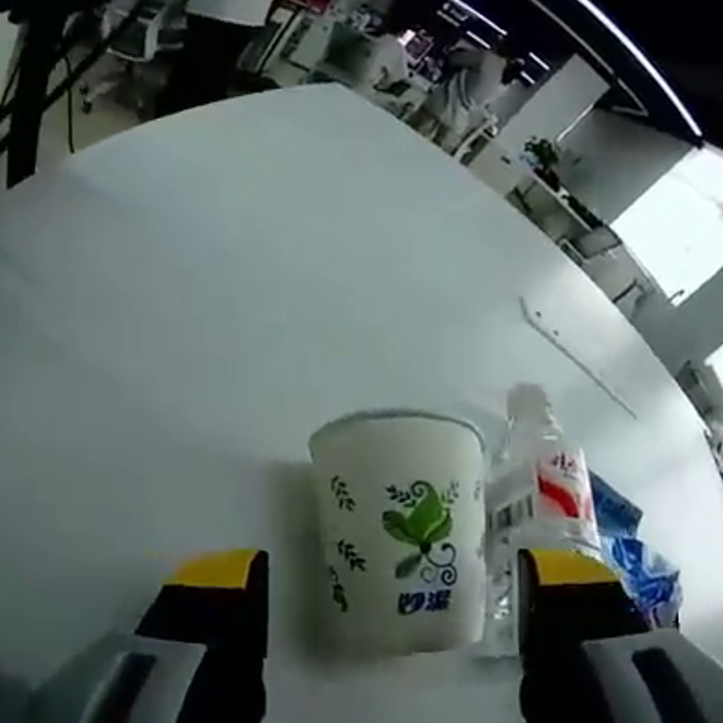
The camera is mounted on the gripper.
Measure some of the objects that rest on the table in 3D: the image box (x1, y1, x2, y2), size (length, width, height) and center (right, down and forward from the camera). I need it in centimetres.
- white paper cup: [310, 410, 486, 656]; [7.9, 4.6, 7.1]; [0.6, 6.5, 12.5] cm

